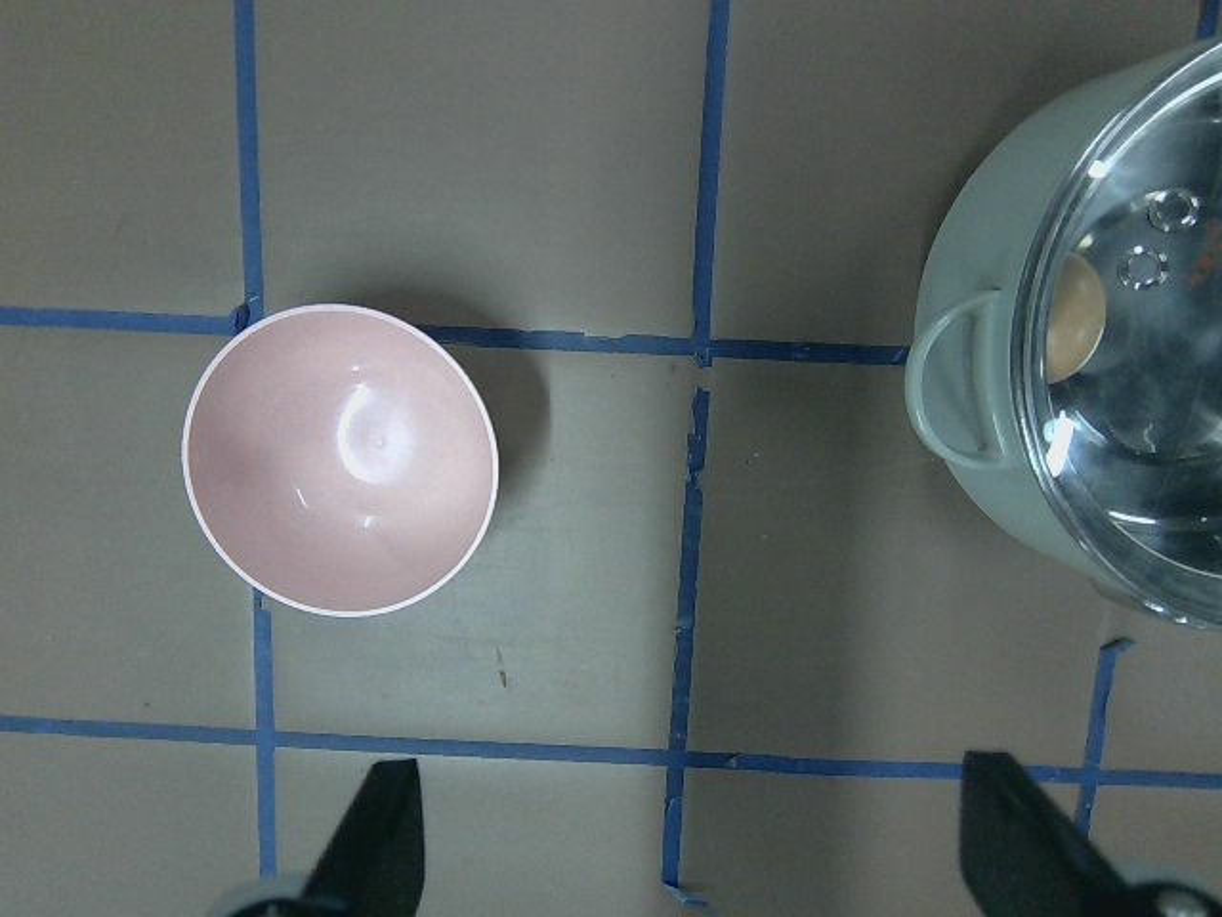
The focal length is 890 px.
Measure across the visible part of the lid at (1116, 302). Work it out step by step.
Real size ≈ 17.6 cm
Edge pixels: (1116, 119), (1116, 579)
Size in the image = 579 − 119 = 460 px
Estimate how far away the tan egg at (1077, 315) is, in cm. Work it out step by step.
Real size ≈ 5.2 cm
Edge pixels: (1069, 377), (1085, 260)
Size in the image = √((1085 − 1069)² + (377 − 260)²) = 118 px
Depth = focal length × real size ÷ size in the image = 890 × 5.2 ÷ 118 = 39.2 cm
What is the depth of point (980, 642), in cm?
49.8
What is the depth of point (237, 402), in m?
0.418
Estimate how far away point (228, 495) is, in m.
0.421
